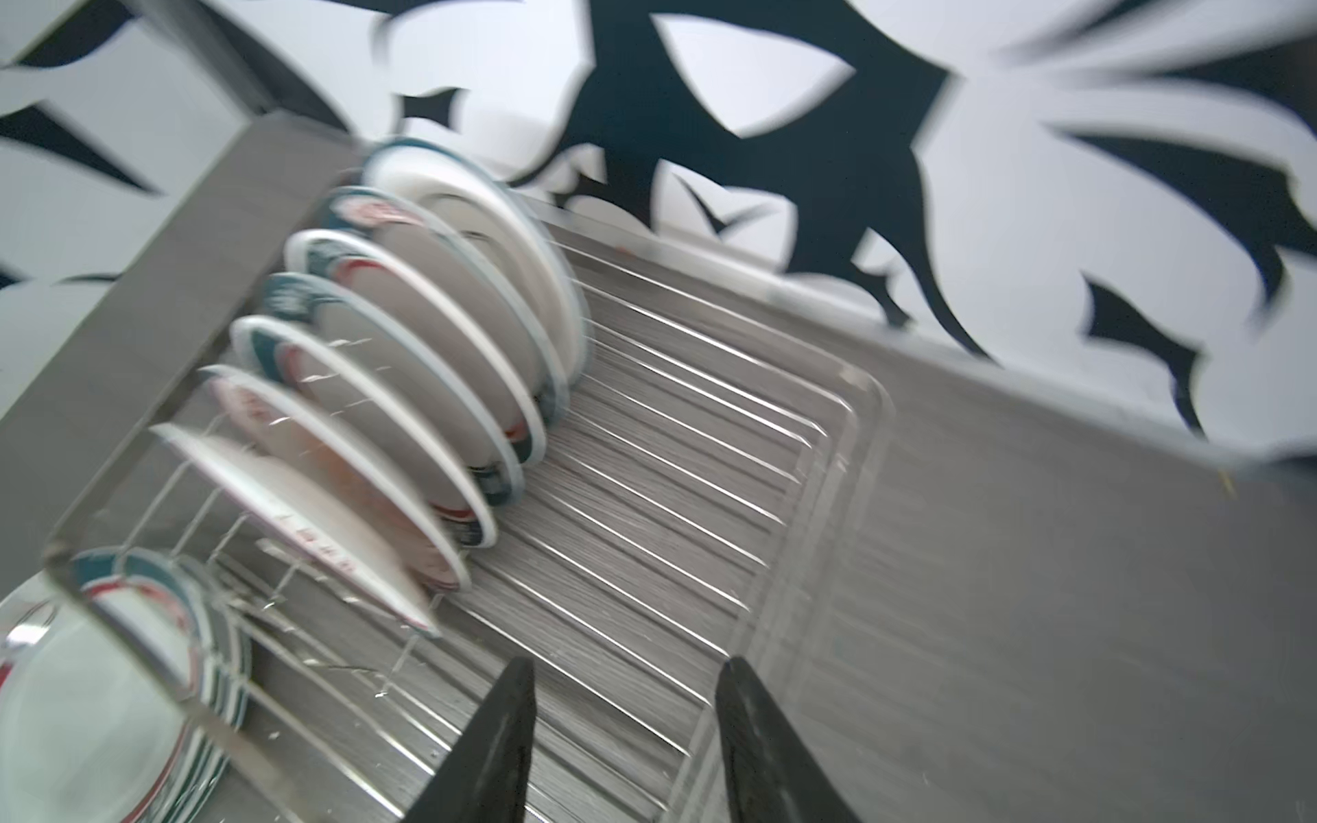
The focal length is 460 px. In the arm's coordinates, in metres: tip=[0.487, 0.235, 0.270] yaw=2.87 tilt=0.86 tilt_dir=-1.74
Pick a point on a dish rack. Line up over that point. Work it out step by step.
Dish rack: at (679, 533)
Where the gripper would land: (668, 632)
Offset right in the image ~ 0.010 m
Offset up in the image ~ 0.064 m
Image right, in the arm's axes = (cos(yaw), sin(yaw)) = (cos(2.87), sin(2.87)) = (-0.963, 0.268)
Image up, in the arm's axes = (-sin(yaw), cos(yaw)) = (-0.268, -0.963)
Move = offset right * image right + offset up * image up = 0.010 * (-0.963, 0.268) + 0.064 * (-0.268, -0.963) = (-0.027, -0.059) m
New position = tip + move = (0.487, 0.235) + (-0.027, -0.059) = (0.460, 0.176) m
Length of the move = sqrt((-0.027)**2 + (-0.059)**2) = 0.065 m
Lined up to begin with (within 0.02 m)? 0.065 >= 0.02, so no
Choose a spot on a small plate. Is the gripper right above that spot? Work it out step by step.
Small plate: at (299, 512)
Where the gripper would land: (668, 632)
Offset right in the image ~ -0.162 m
Offset up in the image ~ 0.053 m
Image right, in the arm's axes = (cos(yaw), sin(yaw)) = (cos(2.87), sin(2.87)) = (-0.963, 0.268)
Image up, in the arm's axes = (-sin(yaw), cos(yaw)) = (-0.268, -0.963)
Move = offset right * image right + offset up * image up = -0.162 * (-0.963, 0.268) + 0.053 * (-0.268, -0.963) = (0.142, -0.094) m
New position = tip + move = (0.487, 0.235) + (0.142, -0.094) = (0.629, 0.141) m
Length of the move = sqrt(0.142**2 + (-0.094)**2) = 0.170 m
Lined up (within 0.02 m)? 0.170 >= 0.02, so no
